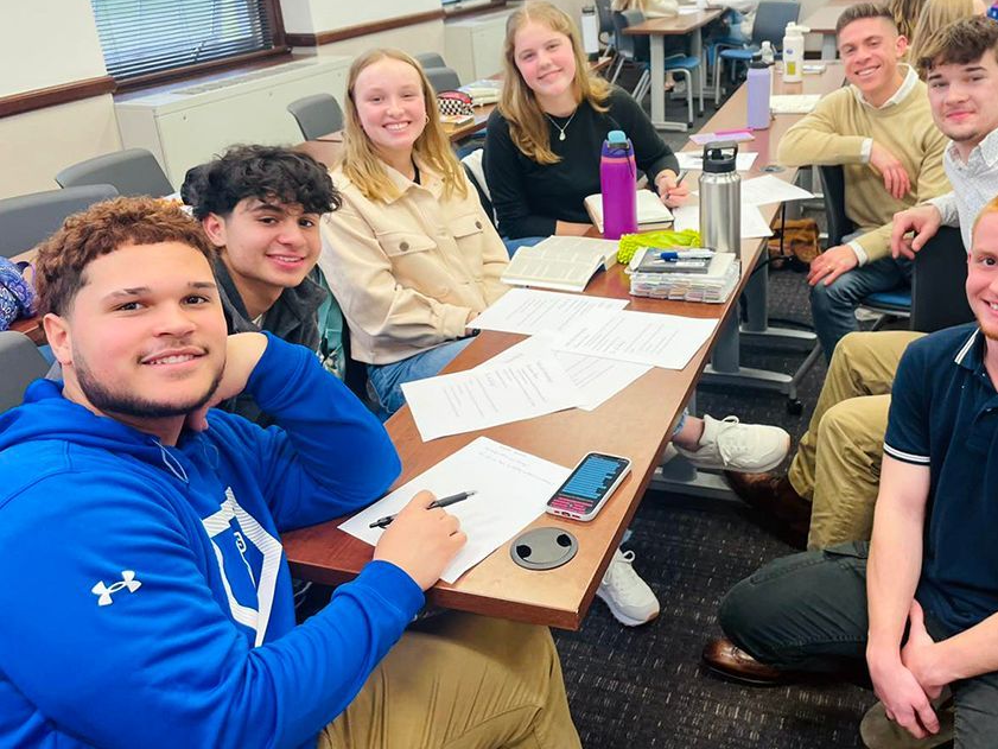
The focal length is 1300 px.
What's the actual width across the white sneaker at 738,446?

The width across the white sneaker at 738,446 works out to 0.12 m.

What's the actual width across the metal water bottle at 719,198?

The width across the metal water bottle at 719,198 works out to 0.08 m.

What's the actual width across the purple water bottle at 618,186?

The width across the purple water bottle at 618,186 works out to 0.07 m.

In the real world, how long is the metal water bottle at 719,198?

The overall length of the metal water bottle at 719,198 works out to 0.22 m.

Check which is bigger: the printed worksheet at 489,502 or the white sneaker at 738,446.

Between the white sneaker at 738,446 and the printed worksheet at 489,502, the bigger item is the printed worksheet.

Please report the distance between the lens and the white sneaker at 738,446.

The white sneaker at 738,446 has a depth from the camera of 2.84 m.

